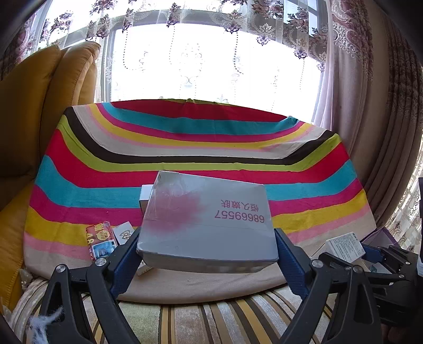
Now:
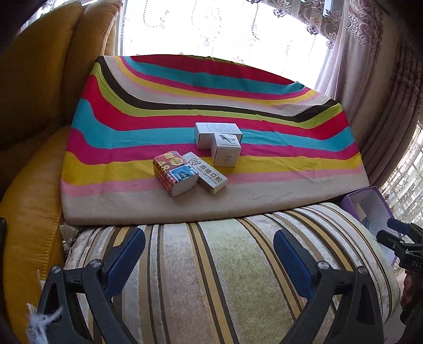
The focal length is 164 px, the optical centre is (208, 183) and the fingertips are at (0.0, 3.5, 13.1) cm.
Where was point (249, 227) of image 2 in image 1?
[165, 320]
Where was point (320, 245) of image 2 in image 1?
out of view
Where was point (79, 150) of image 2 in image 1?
[40, 206]
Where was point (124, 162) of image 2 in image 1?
[73, 225]
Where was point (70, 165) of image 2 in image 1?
[32, 219]
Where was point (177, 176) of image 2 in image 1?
[96, 253]
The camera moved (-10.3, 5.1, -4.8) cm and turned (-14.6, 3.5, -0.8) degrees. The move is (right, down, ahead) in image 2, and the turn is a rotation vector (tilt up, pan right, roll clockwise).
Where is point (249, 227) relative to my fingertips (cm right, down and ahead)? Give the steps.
Same point in image 1: (165, 320)
Lens distortion: too large to triangulate
Estimated depth ≈ 18.9 cm
Right of the camera ≈ 5.0 cm
Down from the camera ≈ 5.4 cm
Offset = (right, down, depth) - fingertips = (5.0, 5.4, 18.9) - (0.0, 3.5, 13.1) = (5.0, 1.9, 5.8) cm
Between the fingers? no
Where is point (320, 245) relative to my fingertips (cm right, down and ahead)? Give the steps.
Same point in image 1: out of view, so can't triangulate
Estimated depth ≈ 14.7 cm
Right of the camera ≈ 13.0 cm
Down from the camera ≈ 7.3 cm
Offset = (right, down, depth) - fingertips = (13.0, 7.3, 14.7) - (0.0, 3.5, 13.1) = (13.0, 3.8, 1.6) cm
Between the fingers? no
